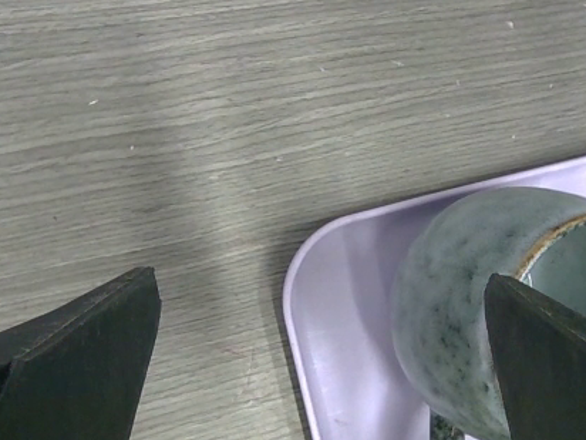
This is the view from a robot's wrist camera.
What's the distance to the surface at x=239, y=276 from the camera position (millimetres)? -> about 230 millimetres
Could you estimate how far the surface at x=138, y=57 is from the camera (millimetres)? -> about 220 millimetres
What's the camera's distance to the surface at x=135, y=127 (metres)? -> about 0.221 metres
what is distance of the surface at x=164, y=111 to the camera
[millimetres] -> about 223 millimetres
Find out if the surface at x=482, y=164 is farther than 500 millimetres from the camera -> nope
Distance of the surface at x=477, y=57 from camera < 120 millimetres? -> nope
